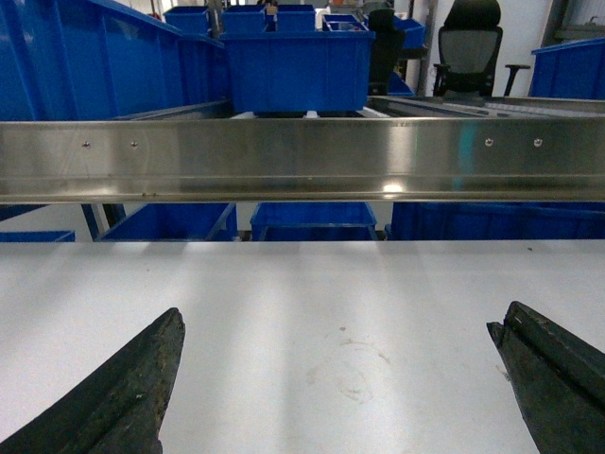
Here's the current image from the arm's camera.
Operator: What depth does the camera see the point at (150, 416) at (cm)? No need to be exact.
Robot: Somewhere near 8 cm.
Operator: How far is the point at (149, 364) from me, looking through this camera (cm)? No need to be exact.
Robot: Maybe 8 cm.
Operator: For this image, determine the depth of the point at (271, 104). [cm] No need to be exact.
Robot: Its depth is about 91 cm.
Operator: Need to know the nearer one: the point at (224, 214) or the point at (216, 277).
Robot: The point at (216, 277) is closest.
